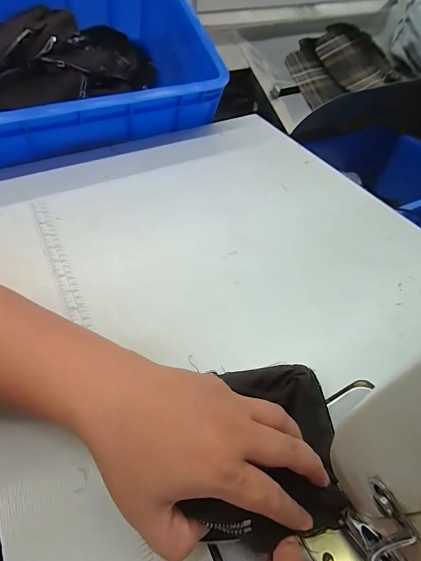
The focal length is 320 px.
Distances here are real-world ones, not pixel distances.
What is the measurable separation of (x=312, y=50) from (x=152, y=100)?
62.7 cm

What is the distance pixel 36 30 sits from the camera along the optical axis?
509 mm

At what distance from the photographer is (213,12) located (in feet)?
2.871

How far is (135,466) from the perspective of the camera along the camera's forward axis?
0.595ft

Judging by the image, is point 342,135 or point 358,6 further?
point 358,6

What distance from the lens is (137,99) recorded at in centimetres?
49.8

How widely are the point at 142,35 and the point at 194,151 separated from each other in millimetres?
431

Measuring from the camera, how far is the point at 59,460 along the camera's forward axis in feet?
0.787

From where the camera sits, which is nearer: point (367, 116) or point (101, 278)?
point (101, 278)

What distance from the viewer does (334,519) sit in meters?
0.221

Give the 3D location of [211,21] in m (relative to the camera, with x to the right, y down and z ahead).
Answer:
(0.002, -0.720, 0.889)

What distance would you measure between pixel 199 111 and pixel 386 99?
535 mm

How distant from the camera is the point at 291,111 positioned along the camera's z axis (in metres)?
0.841

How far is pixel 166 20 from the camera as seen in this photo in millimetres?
710

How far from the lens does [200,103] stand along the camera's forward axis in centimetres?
55.9

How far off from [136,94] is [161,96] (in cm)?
4.0

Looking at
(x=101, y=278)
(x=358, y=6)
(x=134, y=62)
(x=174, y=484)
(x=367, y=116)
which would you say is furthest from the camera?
(x=358, y=6)

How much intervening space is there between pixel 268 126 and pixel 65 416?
0.594 meters

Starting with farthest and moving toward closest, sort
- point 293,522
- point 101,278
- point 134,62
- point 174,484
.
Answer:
point 134,62 > point 101,278 > point 293,522 > point 174,484

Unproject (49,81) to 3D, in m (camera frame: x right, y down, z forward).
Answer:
(-0.266, -0.329, 0.528)

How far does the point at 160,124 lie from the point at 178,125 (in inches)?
1.45

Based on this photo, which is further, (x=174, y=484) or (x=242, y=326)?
(x=242, y=326)

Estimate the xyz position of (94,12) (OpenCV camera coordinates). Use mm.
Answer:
(-246, -568, 678)
